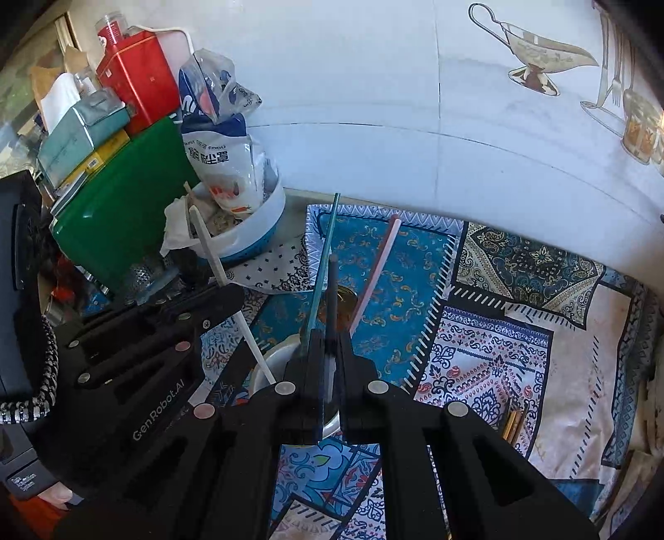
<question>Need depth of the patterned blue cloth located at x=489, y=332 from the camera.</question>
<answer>26.1 centimetres</answer>
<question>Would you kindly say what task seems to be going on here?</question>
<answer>The gripper seems to be putting a thin stick into a round container or taking one out of it.</answer>
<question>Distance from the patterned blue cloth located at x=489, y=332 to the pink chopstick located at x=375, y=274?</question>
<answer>21.3 centimetres</answer>
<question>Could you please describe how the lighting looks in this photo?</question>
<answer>The lighting is fairly soft and slightly dim, but the main objects are still clearly visible.</answer>
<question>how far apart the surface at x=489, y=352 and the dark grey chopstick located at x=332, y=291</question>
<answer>25.4 centimetres</answer>
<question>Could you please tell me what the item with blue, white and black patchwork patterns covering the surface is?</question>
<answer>It is a patterned cloth, which looks like a tablecloth.</answer>
